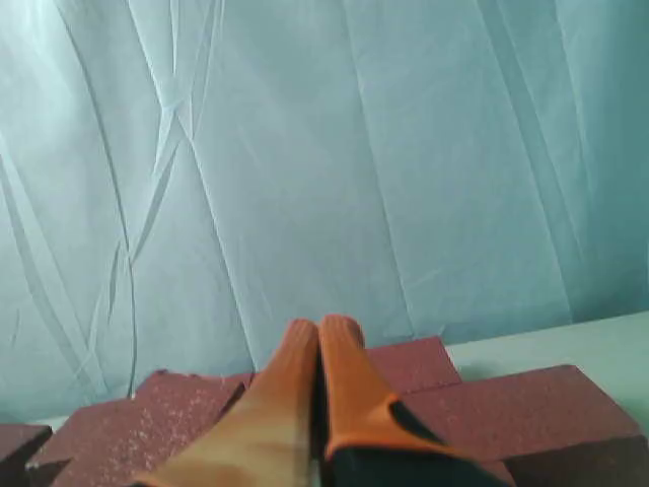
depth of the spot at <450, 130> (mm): 668
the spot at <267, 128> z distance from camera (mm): 689
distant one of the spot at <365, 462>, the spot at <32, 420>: spot at <32, 420>
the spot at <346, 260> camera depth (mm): 715
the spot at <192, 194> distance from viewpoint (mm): 717
